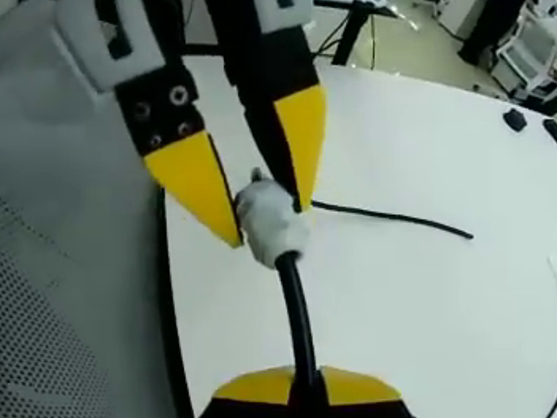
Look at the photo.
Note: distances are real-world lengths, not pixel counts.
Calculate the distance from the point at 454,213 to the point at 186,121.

My estimate is 43.2 centimetres.

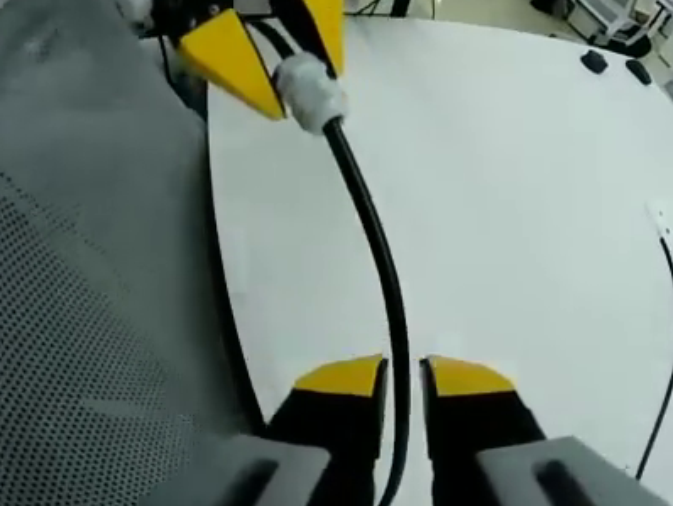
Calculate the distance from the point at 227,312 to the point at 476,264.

My estimate is 22.8 centimetres.

